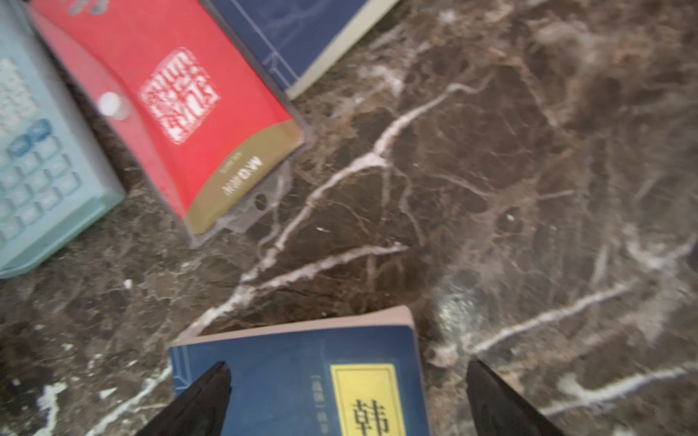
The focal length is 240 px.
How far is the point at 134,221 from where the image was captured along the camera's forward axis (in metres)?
0.141

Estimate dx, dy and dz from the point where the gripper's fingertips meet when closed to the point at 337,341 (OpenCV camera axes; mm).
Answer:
(-3, 5, 23)

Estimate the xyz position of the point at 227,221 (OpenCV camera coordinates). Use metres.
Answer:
(-0.065, 0.002, 0.133)

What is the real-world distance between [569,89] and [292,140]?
0.474 ft

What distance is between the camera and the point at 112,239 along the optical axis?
0.466ft

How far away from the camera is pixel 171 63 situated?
13.1cm

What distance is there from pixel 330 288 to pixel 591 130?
154mm

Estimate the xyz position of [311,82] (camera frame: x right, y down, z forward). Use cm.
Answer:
(-1.9, -6.8, 13.1)

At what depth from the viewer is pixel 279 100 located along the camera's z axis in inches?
5.19

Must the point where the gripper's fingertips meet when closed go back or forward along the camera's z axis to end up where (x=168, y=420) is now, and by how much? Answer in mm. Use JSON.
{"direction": "back", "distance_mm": 30}

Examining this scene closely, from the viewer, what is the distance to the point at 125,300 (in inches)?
5.56

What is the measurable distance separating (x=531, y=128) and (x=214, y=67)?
0.552ft

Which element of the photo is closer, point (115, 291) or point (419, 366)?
point (419, 366)

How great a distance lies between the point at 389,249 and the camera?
131 mm

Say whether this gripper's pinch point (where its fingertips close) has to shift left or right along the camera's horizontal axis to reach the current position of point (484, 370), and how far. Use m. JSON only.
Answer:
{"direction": "right", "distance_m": 0.048}

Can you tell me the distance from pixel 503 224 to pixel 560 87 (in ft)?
0.236

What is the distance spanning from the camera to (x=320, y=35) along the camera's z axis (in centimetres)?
12.2

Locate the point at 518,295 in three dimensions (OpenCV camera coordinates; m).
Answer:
(0.088, 0.037, 0.125)

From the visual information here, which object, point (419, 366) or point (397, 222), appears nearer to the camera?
point (419, 366)

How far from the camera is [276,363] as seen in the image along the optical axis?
12.4cm

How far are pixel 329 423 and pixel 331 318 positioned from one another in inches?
1.81

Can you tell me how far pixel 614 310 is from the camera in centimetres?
12.2

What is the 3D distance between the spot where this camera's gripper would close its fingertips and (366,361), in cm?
2.6

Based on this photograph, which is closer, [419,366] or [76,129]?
[419,366]

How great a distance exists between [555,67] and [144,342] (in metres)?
0.264
